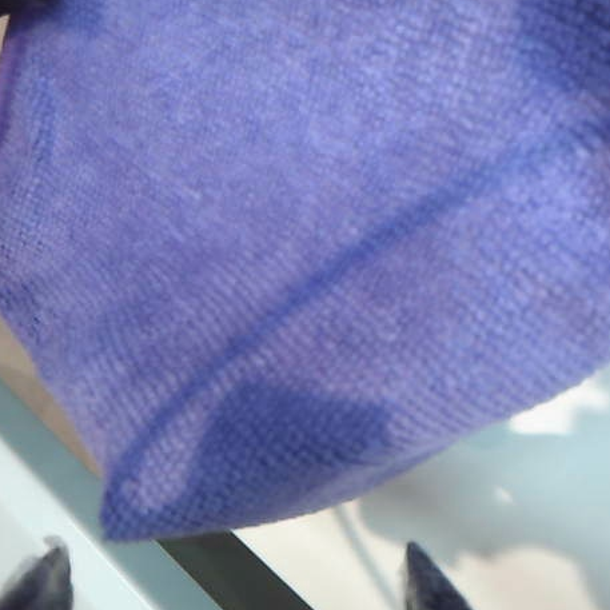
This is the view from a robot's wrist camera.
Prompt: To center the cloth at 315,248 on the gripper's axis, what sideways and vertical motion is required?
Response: You'd move 1.2 cm to the right and 2.6 cm up.

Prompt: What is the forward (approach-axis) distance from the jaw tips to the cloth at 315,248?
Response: 5.5 cm forward.

